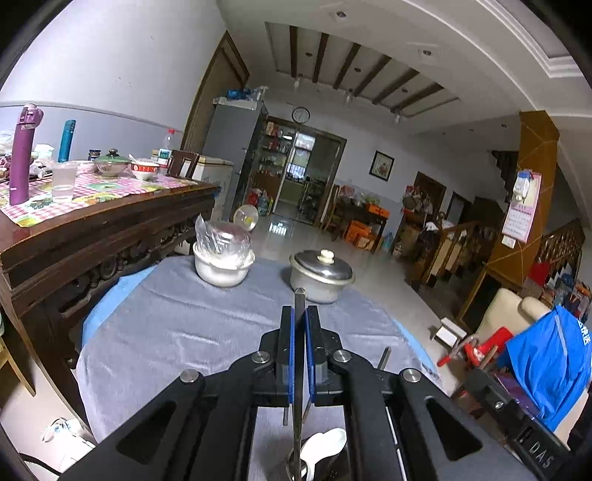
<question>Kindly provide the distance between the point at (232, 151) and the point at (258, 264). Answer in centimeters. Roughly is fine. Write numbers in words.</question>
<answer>two hundred forty-three centimetres</answer>
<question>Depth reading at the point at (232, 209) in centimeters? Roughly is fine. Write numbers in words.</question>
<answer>three hundred ten centimetres</answer>
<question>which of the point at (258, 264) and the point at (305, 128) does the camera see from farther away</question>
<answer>the point at (305, 128)</answer>
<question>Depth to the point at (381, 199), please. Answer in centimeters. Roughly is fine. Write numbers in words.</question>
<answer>four hundred sixty-six centimetres</answer>
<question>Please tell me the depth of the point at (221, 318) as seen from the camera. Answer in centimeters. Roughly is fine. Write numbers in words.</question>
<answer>forty-eight centimetres</answer>
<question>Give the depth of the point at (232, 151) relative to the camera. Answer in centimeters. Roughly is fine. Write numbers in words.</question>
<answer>two hundred sixty-nine centimetres</answer>
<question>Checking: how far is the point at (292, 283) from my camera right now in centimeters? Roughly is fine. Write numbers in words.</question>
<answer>seventy-one centimetres</answer>
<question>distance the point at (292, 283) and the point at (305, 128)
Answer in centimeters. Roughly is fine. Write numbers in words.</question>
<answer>four hundred forty centimetres</answer>
